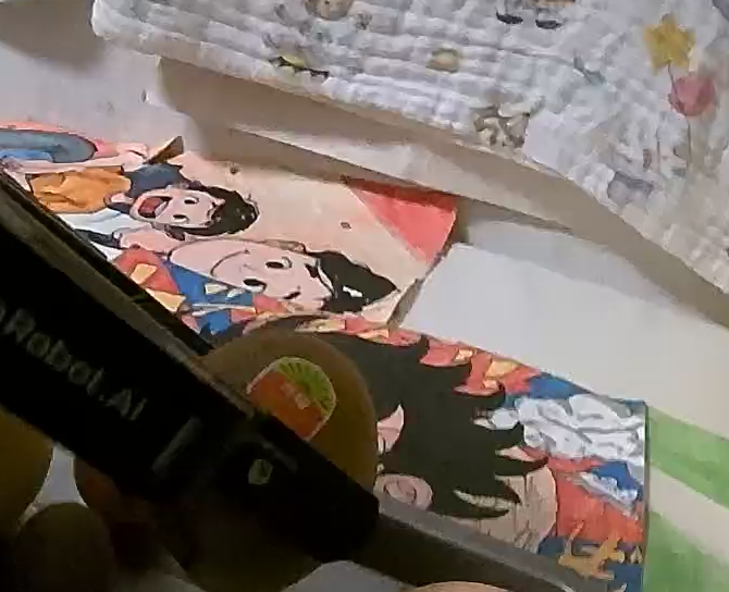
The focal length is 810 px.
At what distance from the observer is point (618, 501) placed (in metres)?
0.278

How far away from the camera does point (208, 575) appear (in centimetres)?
17.0

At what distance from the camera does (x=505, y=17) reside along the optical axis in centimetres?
44.3

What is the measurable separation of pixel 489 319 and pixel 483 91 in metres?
0.136

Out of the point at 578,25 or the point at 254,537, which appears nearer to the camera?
the point at 254,537

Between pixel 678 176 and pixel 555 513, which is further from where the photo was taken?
pixel 678 176

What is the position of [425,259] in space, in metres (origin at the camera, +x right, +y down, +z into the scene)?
(0.036, -0.022, 0.479)

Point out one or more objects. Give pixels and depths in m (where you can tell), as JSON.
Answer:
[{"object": "white table", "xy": [561, 312], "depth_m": 0.446}, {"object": "steel tray", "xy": [518, 568]}]

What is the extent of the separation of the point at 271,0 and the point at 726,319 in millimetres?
337

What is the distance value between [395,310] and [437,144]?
13.3 centimetres

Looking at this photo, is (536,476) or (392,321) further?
(392,321)

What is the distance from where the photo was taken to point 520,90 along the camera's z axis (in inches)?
17.81

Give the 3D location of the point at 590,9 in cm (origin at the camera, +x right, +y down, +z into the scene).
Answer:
(11.8, -16.5, 42.4)

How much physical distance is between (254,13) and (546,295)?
24.4cm

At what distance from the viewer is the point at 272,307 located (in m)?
0.390

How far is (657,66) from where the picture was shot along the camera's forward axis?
417 millimetres

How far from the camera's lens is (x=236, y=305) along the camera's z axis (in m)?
0.387

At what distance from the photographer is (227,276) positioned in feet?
1.374
